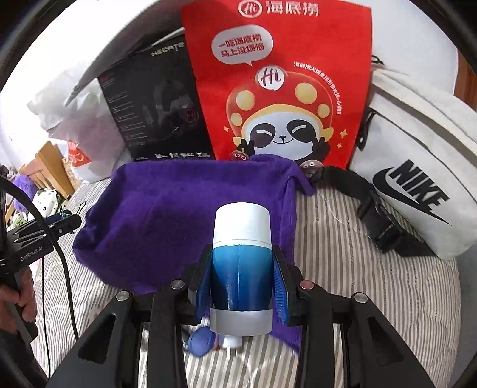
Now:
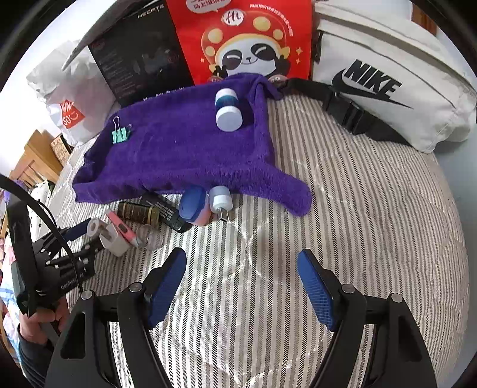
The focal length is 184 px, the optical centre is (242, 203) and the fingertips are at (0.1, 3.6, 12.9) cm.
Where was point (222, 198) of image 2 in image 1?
[233, 341]
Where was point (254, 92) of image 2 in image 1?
[283, 188]
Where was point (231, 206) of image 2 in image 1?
[241, 344]
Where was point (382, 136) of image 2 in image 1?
[410, 253]
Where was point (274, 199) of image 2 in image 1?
[284, 341]
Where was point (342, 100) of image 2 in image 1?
[383, 216]
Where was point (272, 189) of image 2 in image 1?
[284, 333]
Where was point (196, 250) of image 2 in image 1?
[201, 371]
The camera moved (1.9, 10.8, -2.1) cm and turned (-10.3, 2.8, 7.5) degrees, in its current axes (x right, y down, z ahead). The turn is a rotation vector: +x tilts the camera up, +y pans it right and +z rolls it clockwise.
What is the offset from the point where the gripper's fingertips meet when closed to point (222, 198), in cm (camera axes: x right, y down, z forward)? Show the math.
Same point in image 1: (233, 341)
Lens distortion: too large to triangulate
Depth ≈ 17.8 cm
Right of the camera = (x - centre x) * depth / focal length = (222 - 242) * 17.8 / 184 = -1.9 cm
Down from the camera = (y - centre y) * depth / focal length = (198 - 203) * 17.8 / 184 = -0.5 cm
Offset = (right, down, depth) - fingertips = (-1.9, -0.5, 17.8) - (0.1, 3.6, 12.9) = (-2.0, -4.1, 4.9) cm
Between the fingers? no
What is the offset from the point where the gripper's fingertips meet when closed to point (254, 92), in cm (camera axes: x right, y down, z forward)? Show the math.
Same point in image 1: (283, 188)
Lens distortion: too large to triangulate
Depth ≈ 25.6 cm
Right of the camera ≈ 1.9 cm
Down from the camera ≈ -17.6 cm
Offset = (right, down, depth) - fingertips = (1.9, -17.6, 25.6) - (0.1, 3.6, 12.9) = (1.8, -21.2, 12.7) cm
Between the fingers? no
